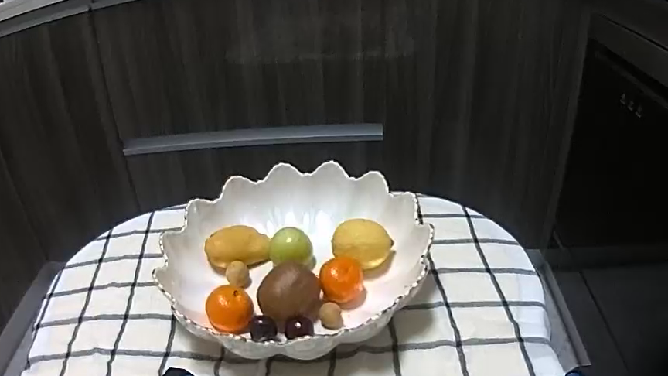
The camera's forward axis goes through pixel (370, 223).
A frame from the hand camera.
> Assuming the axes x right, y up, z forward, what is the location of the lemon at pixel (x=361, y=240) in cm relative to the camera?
(-1.8, -0.4, 49.4)
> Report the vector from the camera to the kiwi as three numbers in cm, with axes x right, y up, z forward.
(-8.6, -5.3, 44.0)
